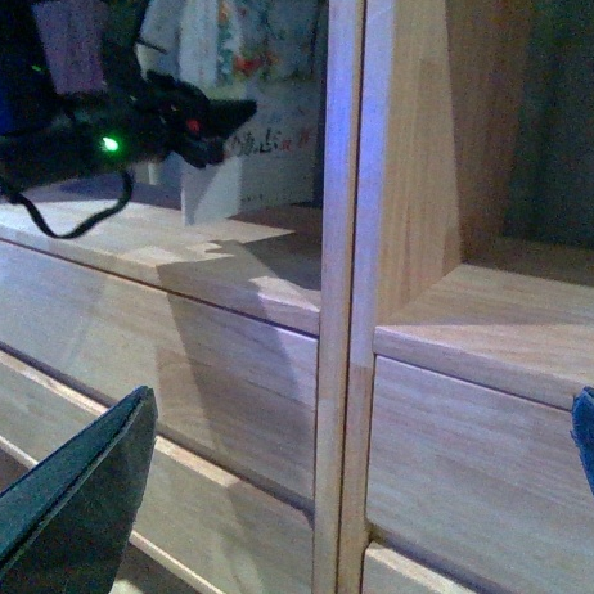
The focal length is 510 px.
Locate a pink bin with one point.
I can't spot any pink bin.
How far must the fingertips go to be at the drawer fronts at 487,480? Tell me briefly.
Around 26.4 cm to the drawer fronts at 487,480.
